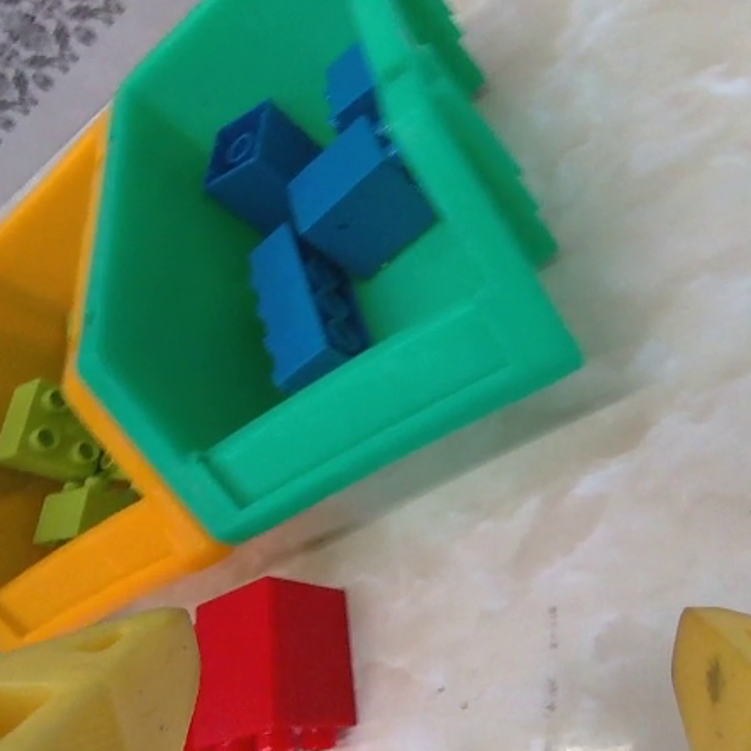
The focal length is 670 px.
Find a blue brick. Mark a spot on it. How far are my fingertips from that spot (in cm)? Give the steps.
Where the fingertips would meet: at (437, 642), depth ≈ 9.3 cm
Blue brick: at (260, 150), depth ≈ 24.3 cm
Ahead = object depth - fingertip depth = 24.3 - 9.3 = 15.0 cm
Right of the fingertips ≈ -6.4 cm
Down from the fingertips ≈ -12.3 cm
Distance = sqrt(ahead^2 + right^2 + down^2) = sqrt(15.0^2 + (-6.4)^2 + (-12.3)^2) = 20.4 cm
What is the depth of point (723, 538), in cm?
14.5
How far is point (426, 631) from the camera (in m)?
0.182
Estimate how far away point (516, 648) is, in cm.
16.5
